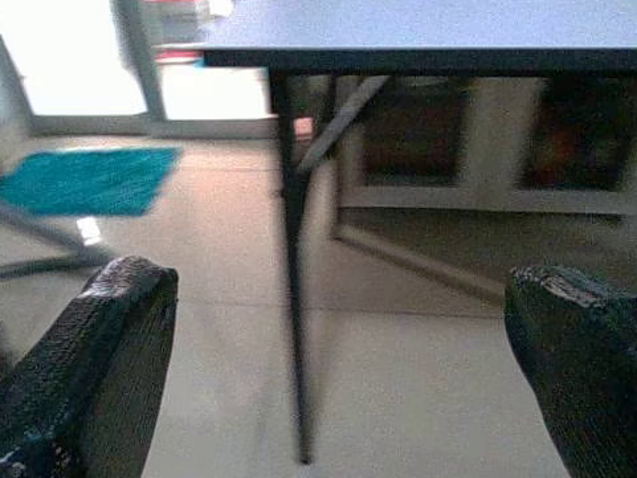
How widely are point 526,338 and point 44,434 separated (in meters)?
0.075

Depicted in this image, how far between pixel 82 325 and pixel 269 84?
42.5cm

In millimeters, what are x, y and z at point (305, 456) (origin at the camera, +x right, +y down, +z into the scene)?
(-21, 340, 839)

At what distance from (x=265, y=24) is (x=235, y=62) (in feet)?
0.211

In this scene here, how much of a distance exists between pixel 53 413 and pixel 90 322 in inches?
0.57

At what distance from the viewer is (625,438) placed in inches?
2.71

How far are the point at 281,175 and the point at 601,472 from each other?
0.494 m

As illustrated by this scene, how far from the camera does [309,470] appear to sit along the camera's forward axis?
849 millimetres

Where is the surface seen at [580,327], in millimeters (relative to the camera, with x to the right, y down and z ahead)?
(37, 13, 77)

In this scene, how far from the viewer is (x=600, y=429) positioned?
2.91 inches

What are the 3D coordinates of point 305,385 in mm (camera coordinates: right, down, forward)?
(-18, 201, 734)

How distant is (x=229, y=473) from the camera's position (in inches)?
33.51

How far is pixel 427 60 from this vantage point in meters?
0.411

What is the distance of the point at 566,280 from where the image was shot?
0.088 m

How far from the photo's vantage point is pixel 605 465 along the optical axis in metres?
0.073

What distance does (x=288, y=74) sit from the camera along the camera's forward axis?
0.448 m

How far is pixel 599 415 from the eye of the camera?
0.074 m
